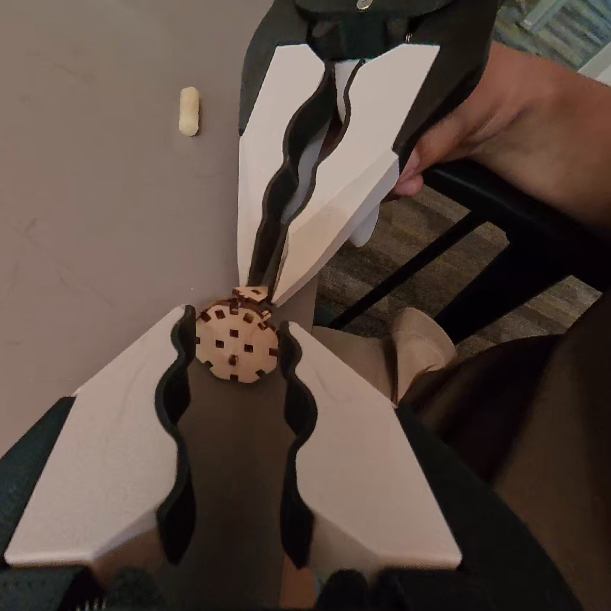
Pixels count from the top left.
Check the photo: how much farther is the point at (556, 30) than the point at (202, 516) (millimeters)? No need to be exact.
3520 mm
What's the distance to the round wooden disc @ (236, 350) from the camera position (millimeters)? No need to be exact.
149 mm
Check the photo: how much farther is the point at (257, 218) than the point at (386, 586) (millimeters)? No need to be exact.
97 mm
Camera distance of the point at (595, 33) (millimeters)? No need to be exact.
4027 mm
